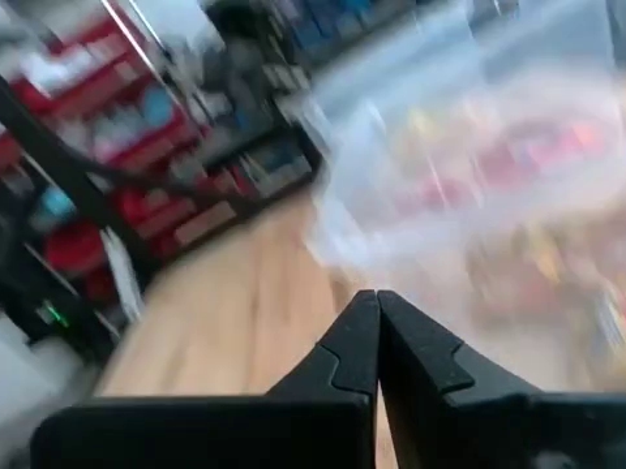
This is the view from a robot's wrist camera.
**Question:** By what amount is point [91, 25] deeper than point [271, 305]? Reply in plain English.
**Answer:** The distance from the camera to point [91, 25] minus the distance to point [271, 305] comes out to 188.7 centimetres.

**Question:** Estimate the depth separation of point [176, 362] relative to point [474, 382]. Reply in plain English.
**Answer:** The additional distance from the camera to point [176, 362], beyond point [474, 382], is 39.4 centimetres.

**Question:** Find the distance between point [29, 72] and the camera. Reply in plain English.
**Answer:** From the lens, point [29, 72] is about 221.6 centimetres away.

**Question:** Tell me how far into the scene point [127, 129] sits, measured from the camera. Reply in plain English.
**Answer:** The distance between the lens and point [127, 129] is 230.3 centimetres.

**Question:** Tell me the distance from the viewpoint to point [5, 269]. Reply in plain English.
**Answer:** Relative to the camera, point [5, 269] sits at a depth of 73.4 centimetres.

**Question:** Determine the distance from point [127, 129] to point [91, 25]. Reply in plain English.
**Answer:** The distance separating point [127, 129] and point [91, 25] is roughly 60.9 centimetres.

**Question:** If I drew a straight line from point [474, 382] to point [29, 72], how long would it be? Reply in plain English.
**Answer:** Point [474, 382] and point [29, 72] sit about 273.6 centimetres from each other.

